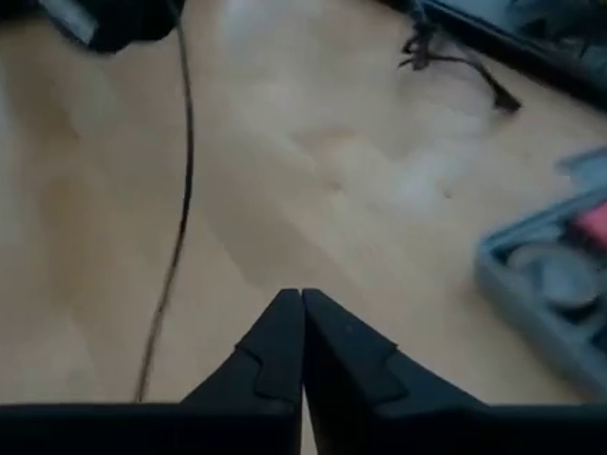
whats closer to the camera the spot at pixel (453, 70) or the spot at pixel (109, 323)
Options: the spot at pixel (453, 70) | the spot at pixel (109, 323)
the spot at pixel (109, 323)
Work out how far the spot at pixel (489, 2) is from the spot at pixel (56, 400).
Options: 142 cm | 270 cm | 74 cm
270 cm
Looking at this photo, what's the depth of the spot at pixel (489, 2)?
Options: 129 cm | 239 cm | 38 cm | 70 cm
239 cm
